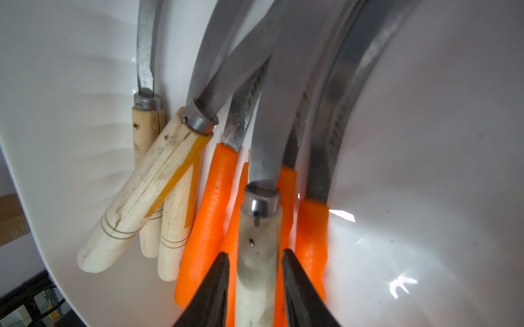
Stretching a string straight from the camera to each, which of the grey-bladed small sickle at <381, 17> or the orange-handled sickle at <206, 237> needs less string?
the grey-bladed small sickle
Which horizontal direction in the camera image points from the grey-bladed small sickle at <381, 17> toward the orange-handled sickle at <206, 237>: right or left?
left
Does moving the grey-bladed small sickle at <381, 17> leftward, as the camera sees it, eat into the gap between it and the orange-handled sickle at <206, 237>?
yes
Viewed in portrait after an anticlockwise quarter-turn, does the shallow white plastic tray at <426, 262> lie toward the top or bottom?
top
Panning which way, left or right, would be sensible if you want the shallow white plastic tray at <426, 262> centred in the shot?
right
